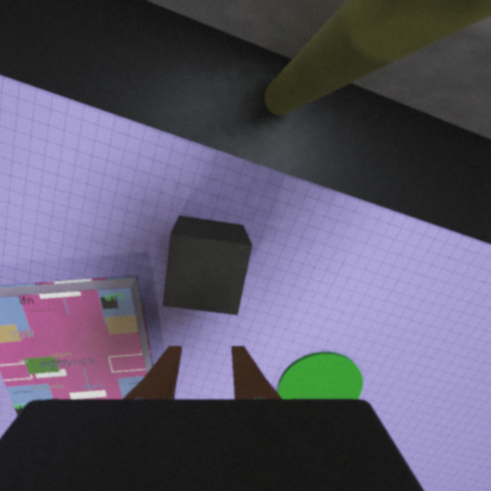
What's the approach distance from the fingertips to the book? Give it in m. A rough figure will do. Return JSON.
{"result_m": 0.09}

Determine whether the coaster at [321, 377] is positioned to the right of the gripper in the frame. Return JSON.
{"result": true}

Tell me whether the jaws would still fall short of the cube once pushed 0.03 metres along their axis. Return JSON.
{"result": true}

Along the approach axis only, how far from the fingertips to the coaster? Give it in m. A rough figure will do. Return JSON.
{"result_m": 0.11}

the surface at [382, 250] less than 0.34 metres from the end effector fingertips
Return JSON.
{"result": true}

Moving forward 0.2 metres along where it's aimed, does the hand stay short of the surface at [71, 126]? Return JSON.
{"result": false}

